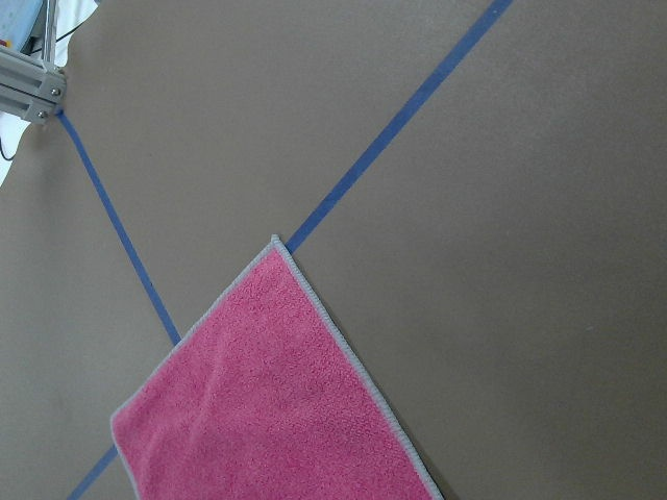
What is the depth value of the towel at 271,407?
Around 0.337m.
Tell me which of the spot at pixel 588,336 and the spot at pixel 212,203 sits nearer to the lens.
The spot at pixel 588,336 is in front.
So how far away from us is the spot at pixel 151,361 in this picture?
0.419m or so.
